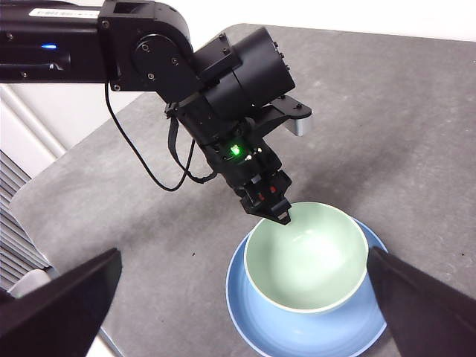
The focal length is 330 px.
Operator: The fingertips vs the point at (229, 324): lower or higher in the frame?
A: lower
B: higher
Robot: B
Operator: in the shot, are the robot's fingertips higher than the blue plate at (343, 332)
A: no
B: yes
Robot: B
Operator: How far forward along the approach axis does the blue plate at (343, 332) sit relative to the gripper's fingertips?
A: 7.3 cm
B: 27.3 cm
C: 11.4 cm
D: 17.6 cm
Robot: D
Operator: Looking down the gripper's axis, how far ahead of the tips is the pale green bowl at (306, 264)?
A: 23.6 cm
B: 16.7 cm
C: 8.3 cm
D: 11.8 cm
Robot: A
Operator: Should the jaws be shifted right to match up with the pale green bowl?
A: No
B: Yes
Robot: B
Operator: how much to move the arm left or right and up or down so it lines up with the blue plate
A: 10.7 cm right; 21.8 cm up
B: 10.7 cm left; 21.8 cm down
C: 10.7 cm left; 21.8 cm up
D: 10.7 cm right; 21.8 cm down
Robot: D
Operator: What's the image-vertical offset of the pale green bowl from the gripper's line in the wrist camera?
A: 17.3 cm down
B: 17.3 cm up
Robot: A
